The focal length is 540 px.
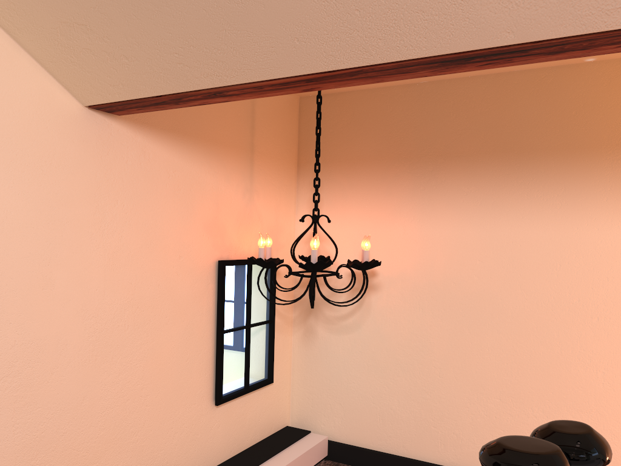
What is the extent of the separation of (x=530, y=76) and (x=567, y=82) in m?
0.15

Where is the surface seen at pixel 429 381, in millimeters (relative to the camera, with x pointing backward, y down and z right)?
(-2572, 610, 567)

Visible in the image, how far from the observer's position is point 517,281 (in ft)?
7.74

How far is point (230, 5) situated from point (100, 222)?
89 centimetres

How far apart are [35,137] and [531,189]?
6.29 feet

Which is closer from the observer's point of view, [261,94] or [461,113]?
[261,94]

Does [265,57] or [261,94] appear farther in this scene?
[261,94]

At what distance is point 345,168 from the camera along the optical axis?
2.75m

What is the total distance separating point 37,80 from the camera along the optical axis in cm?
158

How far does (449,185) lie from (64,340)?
1.74 metres

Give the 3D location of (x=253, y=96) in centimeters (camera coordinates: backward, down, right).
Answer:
(-154, -45, -16)

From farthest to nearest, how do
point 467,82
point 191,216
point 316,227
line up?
point 467,82
point 316,227
point 191,216

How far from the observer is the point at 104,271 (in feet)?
5.91

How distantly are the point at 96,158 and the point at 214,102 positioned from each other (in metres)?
0.46

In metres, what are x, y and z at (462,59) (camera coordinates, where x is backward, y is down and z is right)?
(-1.18, -0.43, 0.33)

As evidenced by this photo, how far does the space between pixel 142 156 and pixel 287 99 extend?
3.57 feet

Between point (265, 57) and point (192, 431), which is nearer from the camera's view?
point (265, 57)

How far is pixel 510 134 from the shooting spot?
7.78 ft

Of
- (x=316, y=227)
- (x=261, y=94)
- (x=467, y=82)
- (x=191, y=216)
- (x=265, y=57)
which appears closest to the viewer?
(x=265, y=57)

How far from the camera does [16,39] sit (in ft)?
4.94

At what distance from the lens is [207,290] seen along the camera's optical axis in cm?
227

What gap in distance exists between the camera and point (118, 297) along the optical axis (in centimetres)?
186

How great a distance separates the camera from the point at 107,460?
1.87 meters
